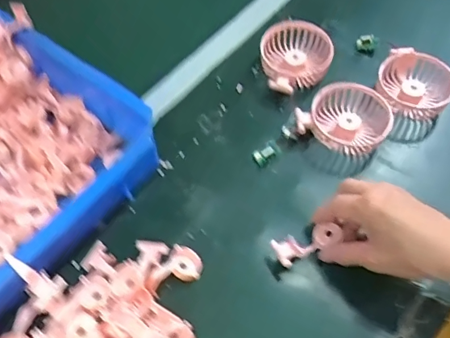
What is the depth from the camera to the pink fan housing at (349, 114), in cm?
53.2
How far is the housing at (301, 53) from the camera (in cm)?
57.6
